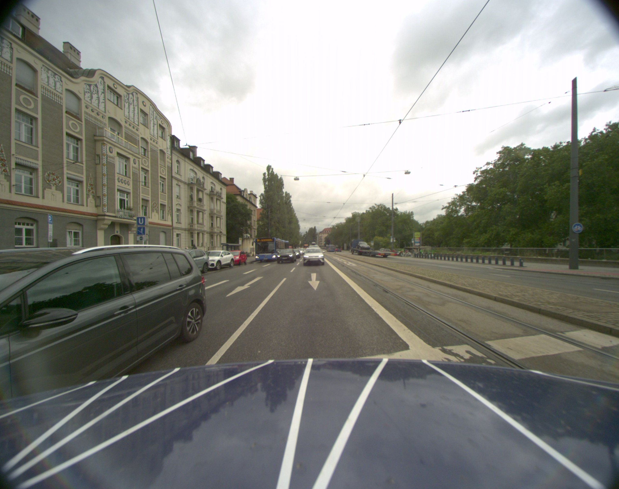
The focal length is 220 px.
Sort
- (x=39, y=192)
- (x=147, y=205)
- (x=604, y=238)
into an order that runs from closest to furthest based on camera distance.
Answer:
(x=39, y=192) → (x=147, y=205) → (x=604, y=238)

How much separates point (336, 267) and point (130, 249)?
23.7 m

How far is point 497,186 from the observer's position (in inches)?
1941

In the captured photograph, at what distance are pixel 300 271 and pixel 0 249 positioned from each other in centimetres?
1963

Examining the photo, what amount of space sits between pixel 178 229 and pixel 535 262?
42.6 metres

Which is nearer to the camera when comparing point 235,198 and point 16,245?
point 16,245

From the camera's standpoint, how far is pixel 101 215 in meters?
21.1

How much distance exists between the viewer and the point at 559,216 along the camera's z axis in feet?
114

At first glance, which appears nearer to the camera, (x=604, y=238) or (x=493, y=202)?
(x=604, y=238)

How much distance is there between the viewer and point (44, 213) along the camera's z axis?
16940 millimetres

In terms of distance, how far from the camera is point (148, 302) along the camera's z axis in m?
2.89

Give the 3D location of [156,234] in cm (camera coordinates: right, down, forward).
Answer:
(-2004, -131, 2916)

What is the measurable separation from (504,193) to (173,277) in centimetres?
6264

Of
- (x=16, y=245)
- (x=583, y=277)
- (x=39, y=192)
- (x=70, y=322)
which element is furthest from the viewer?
(x=39, y=192)

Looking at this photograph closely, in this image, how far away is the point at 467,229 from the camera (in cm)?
5702

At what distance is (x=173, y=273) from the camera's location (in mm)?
3583

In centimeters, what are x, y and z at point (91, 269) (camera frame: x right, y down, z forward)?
(-231, 26, 235)

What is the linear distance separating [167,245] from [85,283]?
106 feet

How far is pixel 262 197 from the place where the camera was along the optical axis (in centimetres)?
6416

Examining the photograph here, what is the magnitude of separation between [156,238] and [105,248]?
7354 mm

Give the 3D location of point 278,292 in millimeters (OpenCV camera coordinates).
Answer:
(-1149, 1794, 8188)

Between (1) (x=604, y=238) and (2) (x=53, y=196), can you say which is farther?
(1) (x=604, y=238)

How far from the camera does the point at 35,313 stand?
251cm
